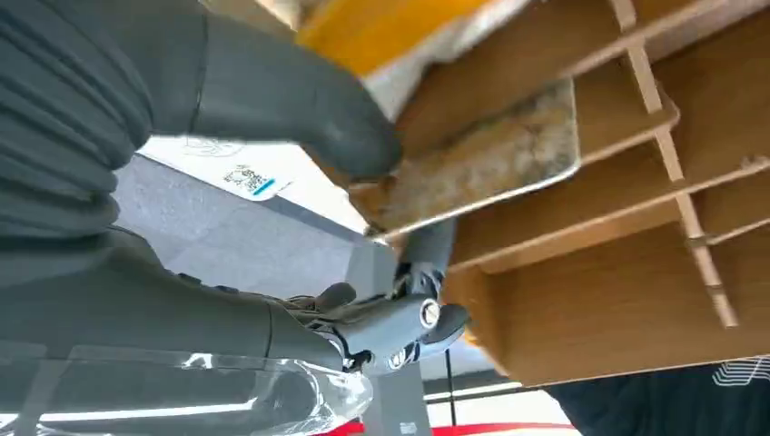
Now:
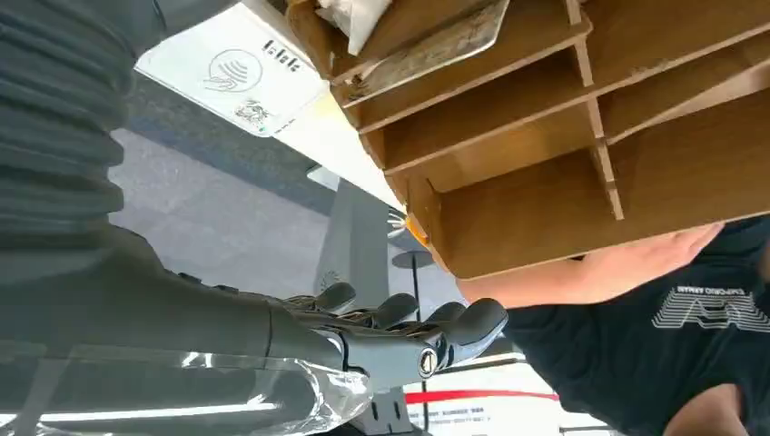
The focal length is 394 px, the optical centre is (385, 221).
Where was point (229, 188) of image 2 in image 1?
[253, 216]
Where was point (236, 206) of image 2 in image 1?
[260, 233]
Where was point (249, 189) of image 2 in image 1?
[272, 217]
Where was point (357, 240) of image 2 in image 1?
[380, 270]
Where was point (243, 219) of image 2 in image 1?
[268, 246]
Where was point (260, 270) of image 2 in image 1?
[284, 295]
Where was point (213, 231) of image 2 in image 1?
[238, 257]
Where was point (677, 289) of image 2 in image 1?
hidden
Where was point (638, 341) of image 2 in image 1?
[697, 400]
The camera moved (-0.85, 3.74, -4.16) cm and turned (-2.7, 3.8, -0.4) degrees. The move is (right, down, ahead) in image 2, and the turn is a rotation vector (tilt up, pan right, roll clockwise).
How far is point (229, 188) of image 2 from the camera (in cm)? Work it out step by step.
Same point in image 1: (253, 216)
Lens distortion: small
Corrected for the turn = (253, 216) rotated by (2.7, -3.8, 0.4) degrees = (223, 196)
Parallax in y = 196 - 188 = 8 px, too small to triangulate
Depth ≈ 179.7 cm
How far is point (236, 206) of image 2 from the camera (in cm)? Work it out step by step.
Same point in image 1: (260, 233)
Lens distortion: small
Corrected for the turn = (260, 233) rotated by (2.7, -3.8, 0.4) degrees = (231, 214)
Parallax in y = 214 - 206 = 8 px, too small to triangulate
Depth ≈ 195.2 cm
